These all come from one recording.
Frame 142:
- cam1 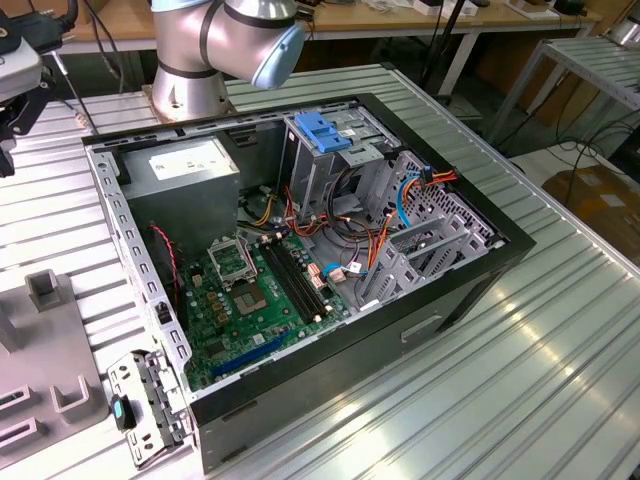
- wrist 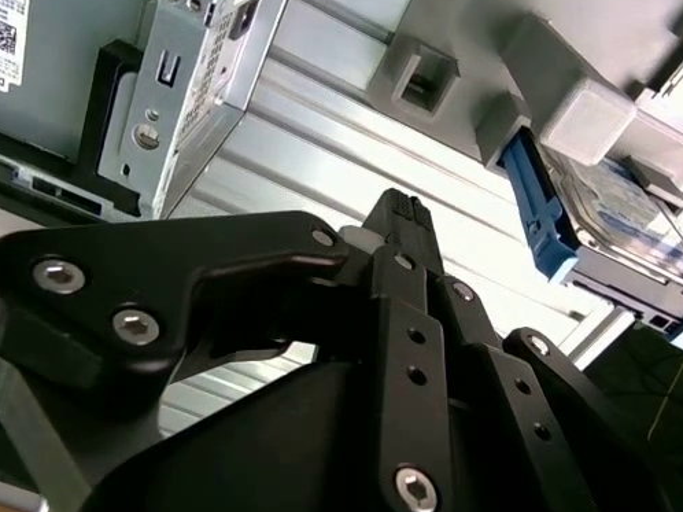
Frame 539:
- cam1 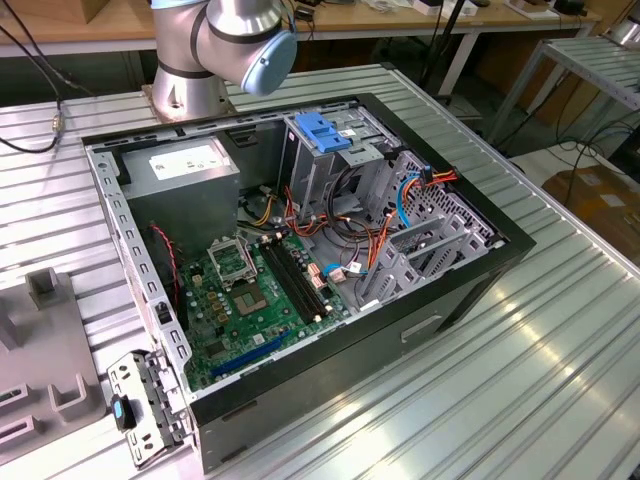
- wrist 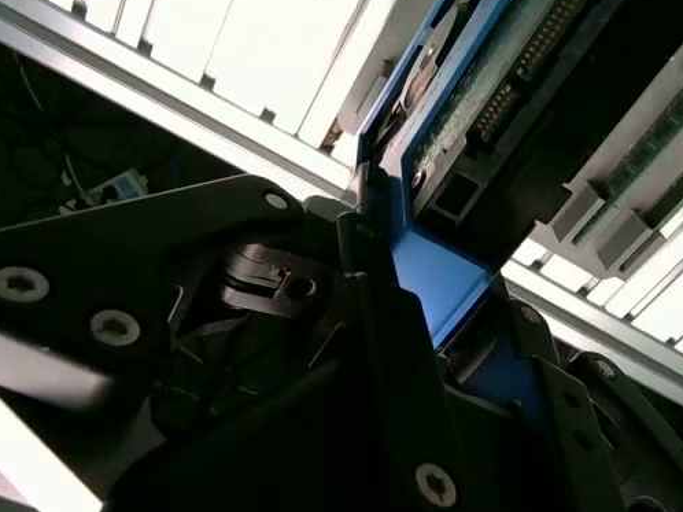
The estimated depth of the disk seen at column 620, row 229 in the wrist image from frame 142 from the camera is 24.5 cm.
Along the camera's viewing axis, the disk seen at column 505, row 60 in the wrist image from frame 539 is 11.9 cm out.
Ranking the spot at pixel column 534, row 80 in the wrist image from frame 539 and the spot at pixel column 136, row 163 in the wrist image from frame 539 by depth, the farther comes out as the spot at pixel column 136, row 163 in the wrist image from frame 539.
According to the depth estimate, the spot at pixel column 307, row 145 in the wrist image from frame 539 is 33.6 cm from the camera.
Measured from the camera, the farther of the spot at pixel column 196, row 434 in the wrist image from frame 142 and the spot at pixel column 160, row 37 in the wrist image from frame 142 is the spot at pixel column 160, row 37 in the wrist image from frame 142.
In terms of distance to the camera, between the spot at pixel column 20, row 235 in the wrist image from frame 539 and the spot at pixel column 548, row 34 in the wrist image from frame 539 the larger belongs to the spot at pixel column 548, row 34 in the wrist image from frame 539.
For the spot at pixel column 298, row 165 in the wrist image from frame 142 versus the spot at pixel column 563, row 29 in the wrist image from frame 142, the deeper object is the spot at pixel column 298, row 165 in the wrist image from frame 142.
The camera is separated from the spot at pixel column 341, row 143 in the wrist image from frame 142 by 36.8 cm.
